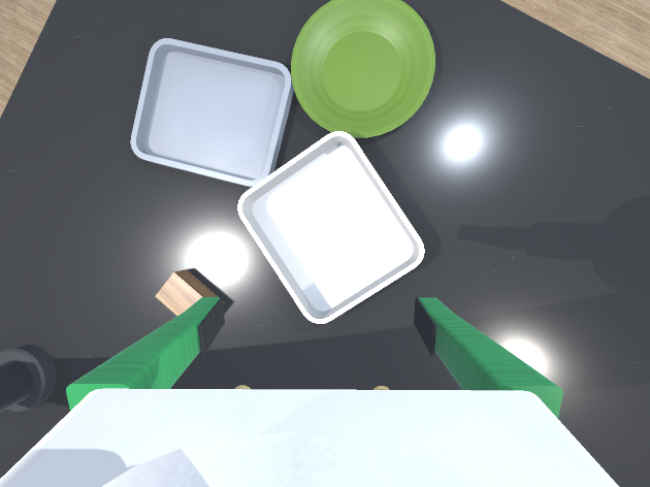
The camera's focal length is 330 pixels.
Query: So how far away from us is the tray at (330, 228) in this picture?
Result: 16.4 inches
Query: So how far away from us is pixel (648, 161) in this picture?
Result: 15.1 inches
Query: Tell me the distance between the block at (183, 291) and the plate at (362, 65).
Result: 14.2 inches
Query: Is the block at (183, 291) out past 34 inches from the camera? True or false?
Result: false
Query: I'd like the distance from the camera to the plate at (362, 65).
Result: 16.0 inches
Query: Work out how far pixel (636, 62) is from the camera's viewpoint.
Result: 45.0 inches
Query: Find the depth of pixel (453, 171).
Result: 15.9 inches
